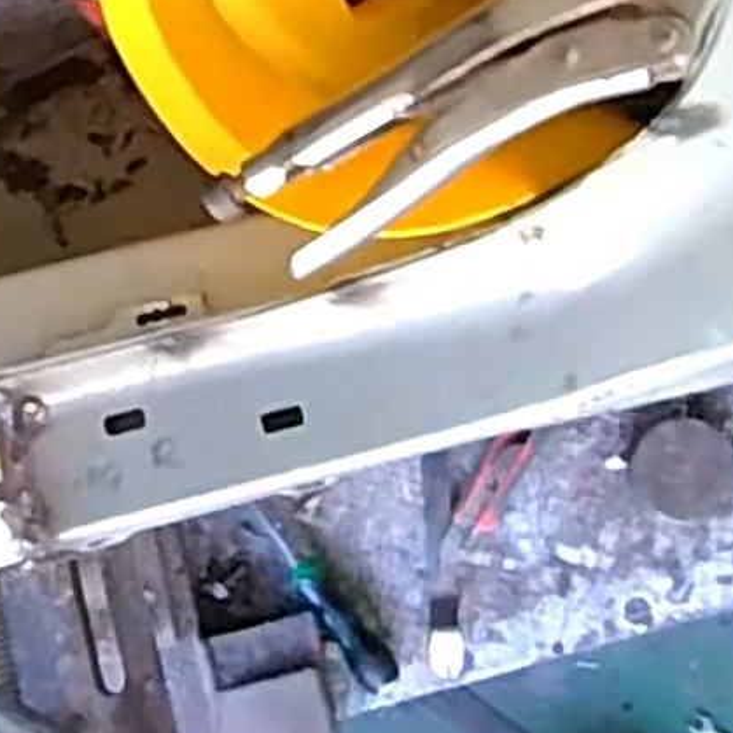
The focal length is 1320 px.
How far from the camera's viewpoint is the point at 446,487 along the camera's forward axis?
1.064 m

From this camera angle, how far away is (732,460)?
1053 mm

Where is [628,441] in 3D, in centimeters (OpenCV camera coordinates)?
(20.9, 6.0, 106.0)

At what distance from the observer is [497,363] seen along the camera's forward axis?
60.7 cm

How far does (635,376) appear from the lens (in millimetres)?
586

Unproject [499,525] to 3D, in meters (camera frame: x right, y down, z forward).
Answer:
(0.106, 0.127, 1.065)

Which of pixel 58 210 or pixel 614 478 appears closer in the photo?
pixel 58 210

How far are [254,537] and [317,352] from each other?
0.458 metres

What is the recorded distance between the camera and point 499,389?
606 mm

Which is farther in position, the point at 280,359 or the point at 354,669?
the point at 354,669

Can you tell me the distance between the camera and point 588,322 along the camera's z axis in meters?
0.593

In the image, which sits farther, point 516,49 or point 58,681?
point 58,681

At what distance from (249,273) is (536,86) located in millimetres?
295

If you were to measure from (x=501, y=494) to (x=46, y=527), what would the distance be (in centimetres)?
50.8

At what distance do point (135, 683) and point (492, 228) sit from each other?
40.6cm

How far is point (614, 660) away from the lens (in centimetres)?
155.0

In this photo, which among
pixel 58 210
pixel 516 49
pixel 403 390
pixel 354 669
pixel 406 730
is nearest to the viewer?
pixel 516 49

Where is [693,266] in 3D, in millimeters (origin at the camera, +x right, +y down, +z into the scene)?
(139, -43, 562)

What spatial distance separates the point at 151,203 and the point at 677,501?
0.501 m

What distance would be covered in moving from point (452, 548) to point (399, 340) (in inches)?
18.56

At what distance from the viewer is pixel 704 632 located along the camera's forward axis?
61.25 inches

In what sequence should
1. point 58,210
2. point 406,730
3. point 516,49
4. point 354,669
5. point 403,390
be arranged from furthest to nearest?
1. point 406,730
2. point 354,669
3. point 58,210
4. point 403,390
5. point 516,49

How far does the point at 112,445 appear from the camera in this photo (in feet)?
2.067
